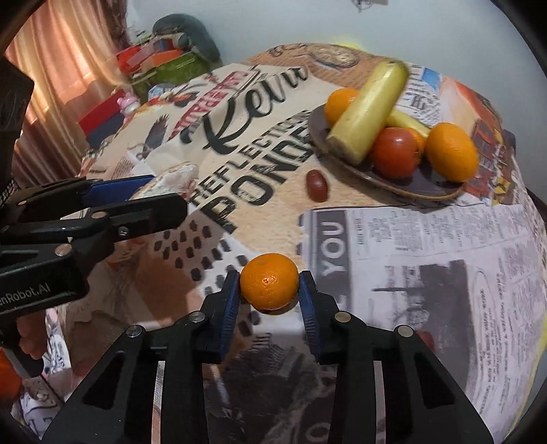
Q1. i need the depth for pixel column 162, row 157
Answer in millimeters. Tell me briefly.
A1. Along the camera's viewing axis, pixel column 162, row 157 is 222 mm out.

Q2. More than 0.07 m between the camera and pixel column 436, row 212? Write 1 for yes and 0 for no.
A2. 1

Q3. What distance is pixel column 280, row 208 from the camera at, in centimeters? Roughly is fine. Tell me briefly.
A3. In this image, the depth of pixel column 280, row 208 is roughly 17 cm.

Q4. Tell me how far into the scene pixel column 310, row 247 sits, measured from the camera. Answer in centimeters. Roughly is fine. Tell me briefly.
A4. In camera coordinates, pixel column 310, row 247 has a depth of 15 cm.

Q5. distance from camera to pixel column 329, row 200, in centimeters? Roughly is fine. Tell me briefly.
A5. Relative to the camera, pixel column 329, row 200 sits at a depth of 17 cm.

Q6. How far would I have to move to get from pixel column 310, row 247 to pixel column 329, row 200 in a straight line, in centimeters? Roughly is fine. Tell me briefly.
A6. The distance from pixel column 310, row 247 to pixel column 329, row 200 is 5 cm.

